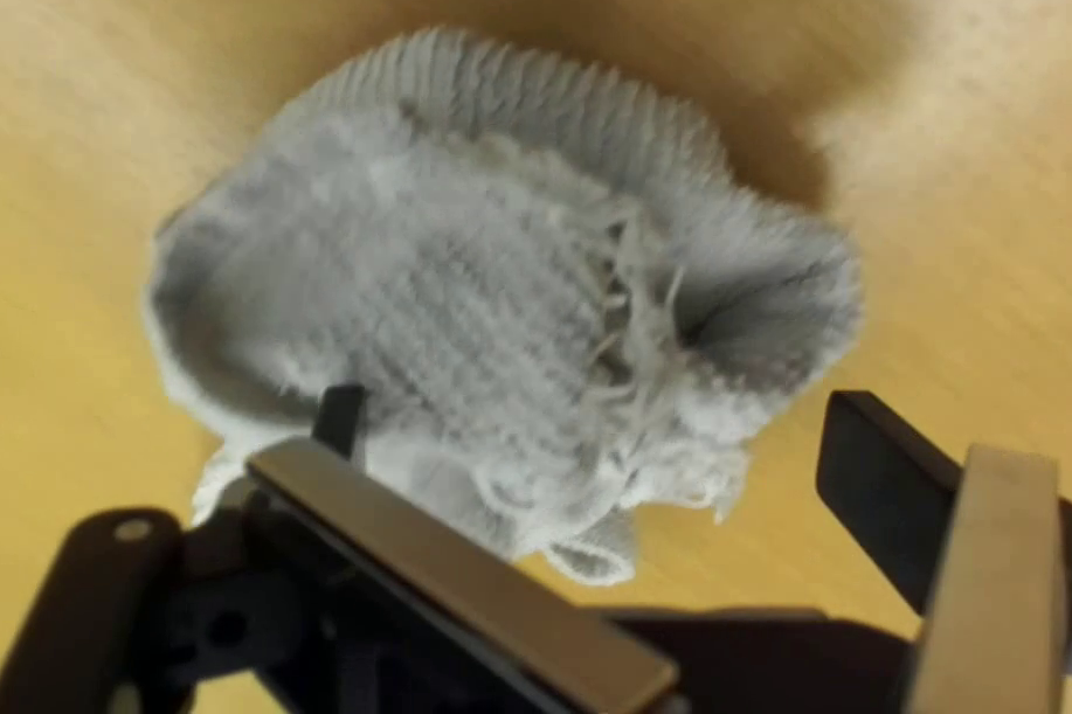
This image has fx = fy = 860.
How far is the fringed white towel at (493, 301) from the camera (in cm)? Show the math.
Real size ≈ 14.1 cm
Edge pixels: (154, 245), (837, 359)
Apparent size = √((837 - 154)² + (359 - 245)²) = 692 px
Depth = focal length × real size / apparent size = 860 × 14.1 / 692 = 17.5 cm
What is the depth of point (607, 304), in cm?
16.3
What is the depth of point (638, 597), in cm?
30.4
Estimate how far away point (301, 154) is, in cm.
16.8
